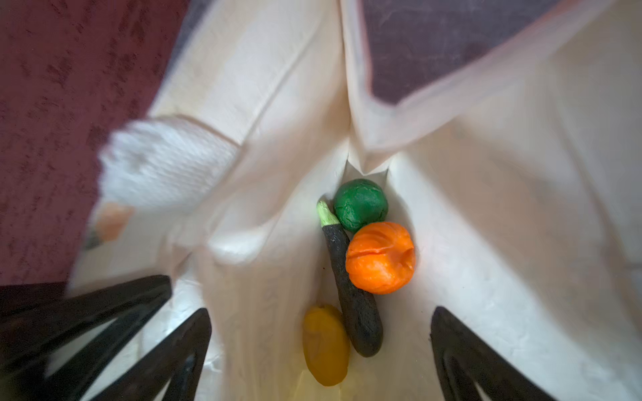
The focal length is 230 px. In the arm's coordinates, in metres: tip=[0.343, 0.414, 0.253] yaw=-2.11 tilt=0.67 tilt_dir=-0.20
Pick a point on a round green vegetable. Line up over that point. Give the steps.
Round green vegetable: at (359, 199)
Spot straight below the gripper: (351, 269)
Gap right in the picture ≈ 0.009 m
Gap up in the picture ≈ 0.072 m
Picture right, in the arm's axes = (cos(yaw), sin(yaw)) = (cos(-2.11), sin(-2.11)) = (-0.513, -0.858)
Picture up, in the arm's axes = (-sin(yaw), cos(yaw)) = (0.858, -0.513)
Move = gap right · picture right + gap up · picture up = 0.009 · (-0.513, -0.858) + 0.072 · (0.858, -0.513) = (0.057, -0.045) m
Target = tip + move = (0.343, 0.414) + (0.057, -0.045) = (0.400, 0.369) m
Length of the move = √(0.057² + (-0.045)²) = 0.073 m
Lined up already (within 0.02 m)? 0.073 ≥ 0.02, so no
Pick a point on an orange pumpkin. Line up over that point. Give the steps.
Orange pumpkin: at (380, 258)
Spot straight below the gripper: (351, 269)
Gap right in the picture ≈ 0.029 m
Gap up in the picture ≈ 0.012 m
Picture right, in the arm's axes = (cos(yaw), sin(yaw)) = (cos(-2.11), sin(-2.11)) = (-0.513, -0.858)
Picture up, in the arm's axes = (-sin(yaw), cos(yaw)) = (0.858, -0.513)
Move = gap right · picture right + gap up · picture up = 0.029 · (-0.513, -0.858) + 0.012 · (0.858, -0.513) = (-0.005, -0.031) m
Target = tip + move = (0.343, 0.414) + (-0.005, -0.031) = (0.338, 0.383) m
Length of the move = √((-0.005)² + (-0.031)²) = 0.031 m
Lined up already (within 0.02 m)? 0.031 ≥ 0.02, so no
